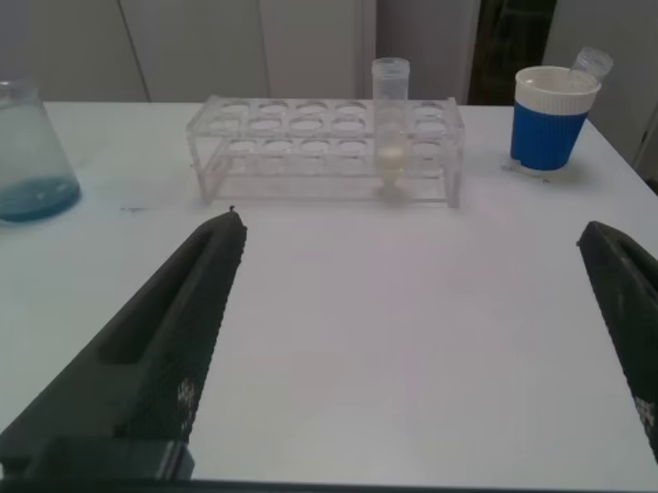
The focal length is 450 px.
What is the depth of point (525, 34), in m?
2.498
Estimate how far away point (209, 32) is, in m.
1.271
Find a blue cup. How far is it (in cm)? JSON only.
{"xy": [557, 93], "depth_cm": 39.4}
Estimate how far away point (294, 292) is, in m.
0.327
